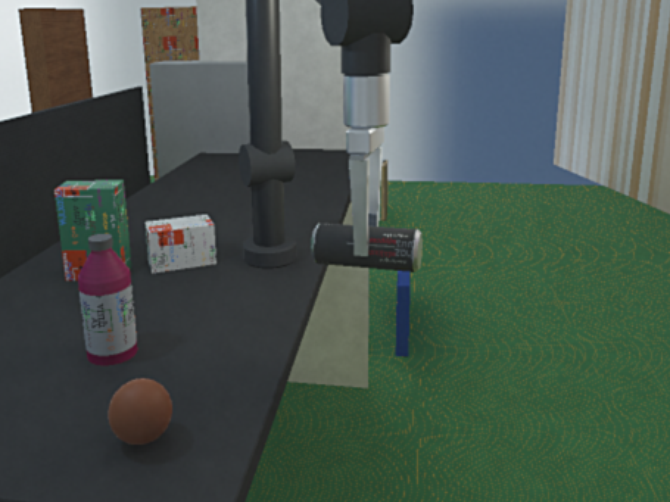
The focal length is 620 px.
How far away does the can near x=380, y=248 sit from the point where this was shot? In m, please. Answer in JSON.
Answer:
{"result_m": 0.768}
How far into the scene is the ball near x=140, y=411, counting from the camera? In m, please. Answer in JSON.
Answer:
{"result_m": 0.652}
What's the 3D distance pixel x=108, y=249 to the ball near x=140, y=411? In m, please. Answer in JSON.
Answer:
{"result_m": 0.242}
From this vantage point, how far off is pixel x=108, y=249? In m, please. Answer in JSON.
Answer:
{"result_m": 0.801}
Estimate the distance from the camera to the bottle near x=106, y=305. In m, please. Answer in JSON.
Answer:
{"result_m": 0.802}
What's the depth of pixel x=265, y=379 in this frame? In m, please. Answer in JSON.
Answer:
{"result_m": 0.805}
